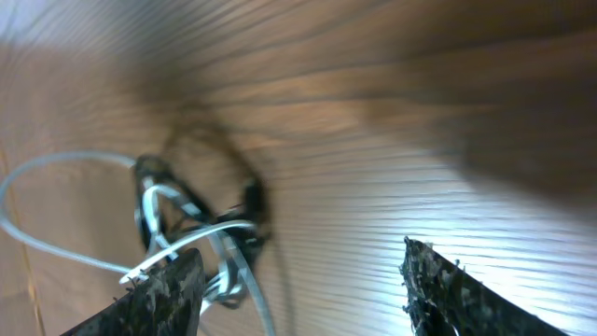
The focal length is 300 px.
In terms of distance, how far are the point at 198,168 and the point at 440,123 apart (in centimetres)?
17.3

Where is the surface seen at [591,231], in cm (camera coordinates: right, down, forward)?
(9.8, 2.2, 10.0)

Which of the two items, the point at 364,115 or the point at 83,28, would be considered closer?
the point at 364,115

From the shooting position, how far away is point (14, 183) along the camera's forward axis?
0.675 metres

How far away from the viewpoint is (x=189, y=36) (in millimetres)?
212

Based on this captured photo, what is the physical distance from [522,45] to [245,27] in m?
0.138

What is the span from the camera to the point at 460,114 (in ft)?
0.387

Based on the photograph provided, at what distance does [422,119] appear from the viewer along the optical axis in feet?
0.416

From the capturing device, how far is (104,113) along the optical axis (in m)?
0.321

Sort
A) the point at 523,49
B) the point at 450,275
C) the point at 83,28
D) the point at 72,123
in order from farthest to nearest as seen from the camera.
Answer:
the point at 72,123
the point at 83,28
the point at 523,49
the point at 450,275

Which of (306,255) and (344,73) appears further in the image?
(306,255)

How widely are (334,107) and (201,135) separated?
11.2 centimetres

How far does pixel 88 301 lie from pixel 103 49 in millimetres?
392

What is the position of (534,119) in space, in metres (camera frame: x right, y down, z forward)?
(0.083, -0.016, 0.104)

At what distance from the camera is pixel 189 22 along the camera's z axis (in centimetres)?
21.0

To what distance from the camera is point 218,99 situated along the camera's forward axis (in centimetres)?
20.4

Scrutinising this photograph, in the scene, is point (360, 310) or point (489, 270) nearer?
point (489, 270)

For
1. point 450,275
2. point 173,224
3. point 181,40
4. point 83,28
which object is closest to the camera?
point 450,275

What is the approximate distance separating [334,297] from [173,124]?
175mm

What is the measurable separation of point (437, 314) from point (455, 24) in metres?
0.102

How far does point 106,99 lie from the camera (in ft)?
1.019

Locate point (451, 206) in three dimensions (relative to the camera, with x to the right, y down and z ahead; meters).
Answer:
(0.064, 0.017, 0.125)

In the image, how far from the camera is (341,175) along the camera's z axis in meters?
0.155
